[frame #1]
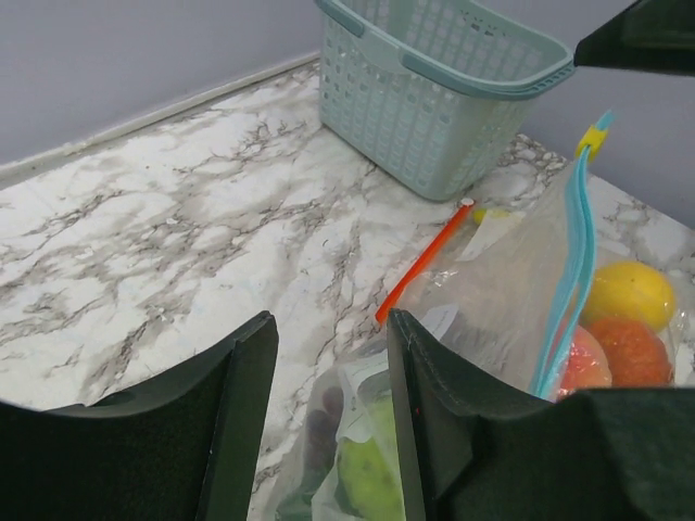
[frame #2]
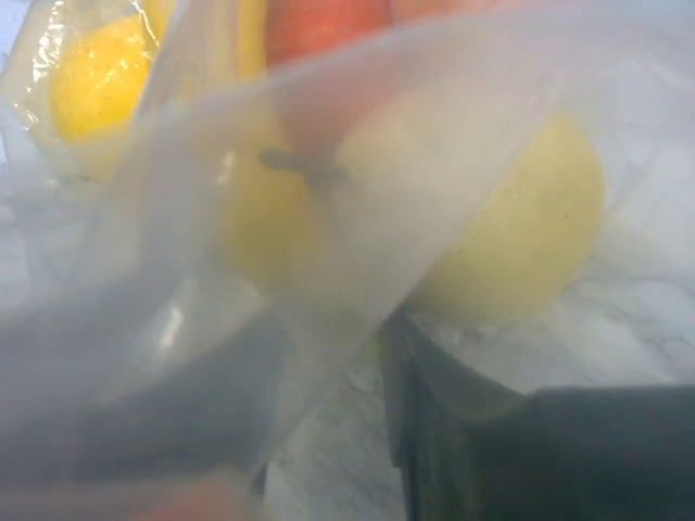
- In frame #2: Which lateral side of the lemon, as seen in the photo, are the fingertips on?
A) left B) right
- A)
